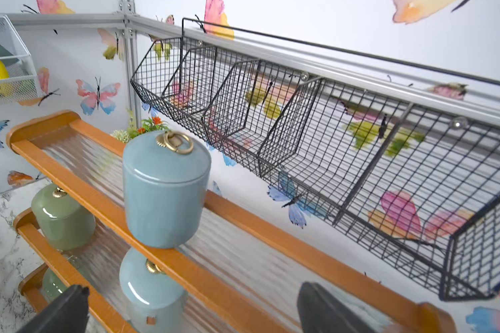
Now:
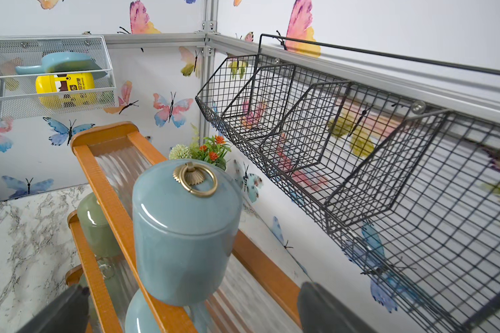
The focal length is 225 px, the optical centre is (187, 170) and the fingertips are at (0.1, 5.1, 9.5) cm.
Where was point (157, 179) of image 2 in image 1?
[144, 146]
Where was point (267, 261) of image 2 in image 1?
[226, 202]
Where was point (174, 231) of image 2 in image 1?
[167, 181]
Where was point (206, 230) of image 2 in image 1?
[191, 177]
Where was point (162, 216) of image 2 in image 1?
[155, 173]
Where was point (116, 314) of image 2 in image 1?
[98, 294]
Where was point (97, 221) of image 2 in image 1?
[56, 214]
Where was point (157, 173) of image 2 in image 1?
[141, 143]
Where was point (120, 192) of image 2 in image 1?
[83, 178]
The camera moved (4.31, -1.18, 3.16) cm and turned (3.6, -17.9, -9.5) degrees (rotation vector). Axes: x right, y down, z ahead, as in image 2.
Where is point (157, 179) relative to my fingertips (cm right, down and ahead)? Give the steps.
In image 1: (144, 146)
Lens distortion: small
With the camera's turn undone = (144, 146) rotated by (-3.6, 17.9, 9.5) degrees = (218, 160)
Shift in x = 218 - 157 = 61 px
Pixels from centre = 218 - 187 = 31 px
Depth = (focal length × move right - pixels from centre × move ahead) / shift = (225 × 4.31 - 31 × 3.16) / 61 = (969.75 - 97.96) / 61 = 871.79 / 61 = 14.3 cm
Right of the camera = (x - centre x) × depth / focal length = (157 - 187) × 14.3 / 225 = -1.9 cm
Down from the camera = (y - centre y) × depth / focal length = (179 - 170) × 14.3 / 225 = 0.6 cm
Offset = (right, down, depth) - fingertips = (-1.9, 0.6, 14.3) - (0.1, 5.1, 9.5) = (-2.0, -4.5, 4.8) cm
Would closing now pinch that exact spot? no
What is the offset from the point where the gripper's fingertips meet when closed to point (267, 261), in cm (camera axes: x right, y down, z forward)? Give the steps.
In image 1: (226, 202)
Lens distortion: small
With the camera's turn undone = (226, 202) rotated by (-3.6, 17.9, 9.5) degrees = (298, 234)
Shift in x = 298 - 267 = 31 px
Pixels from centre = 298 - 187 = 111 px
Depth = (focal length × move right - pixels from centre × move ahead) / shift = (225 × 4.31 - 111 × 3.16) / 31 = (969.75 - 350.76) / 31 = 618.99 / 31 = 20.0 cm
Right of the camera ≈ 7.1 cm
Down from the camera ≈ 7.5 cm
Offset = (right, down, depth) - fingertips = (7.1, 7.5, 20.0) - (0.1, 5.1, 9.5) = (7.0, 2.4, 10.5) cm
Would closing now pinch that exact spot? no
